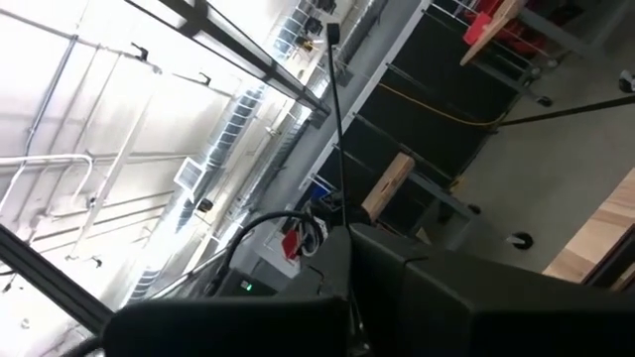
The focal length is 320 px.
<question>Which is the closer of the two, the spot at pixel 565,154 or the spot at pixel 460,18?</question>
<answer>spot at pixel 565,154</answer>
<question>Is it the spot at pixel 85,173 or the spot at pixel 231,24 that's farther from the camera?</question>
<answer>spot at pixel 85,173</answer>
<question>How far into the scene is the spot at pixel 153,162, counting from the camera, in metres?</question>
<answer>3.41</answer>
<question>Give me the depth of the spot at pixel 142,294. I need it in metres.</question>
<answer>3.88</answer>
